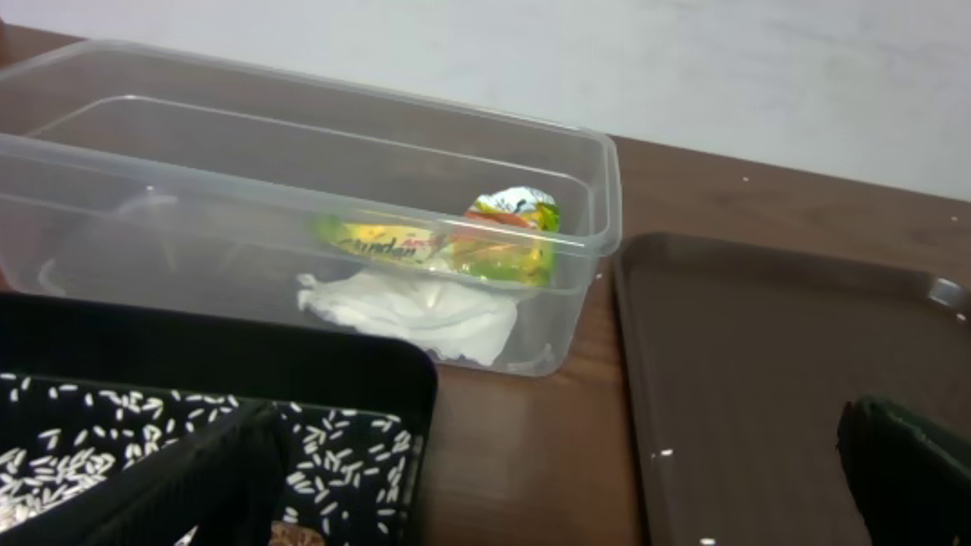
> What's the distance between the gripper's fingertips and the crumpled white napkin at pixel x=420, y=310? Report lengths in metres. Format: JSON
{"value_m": 0.208}
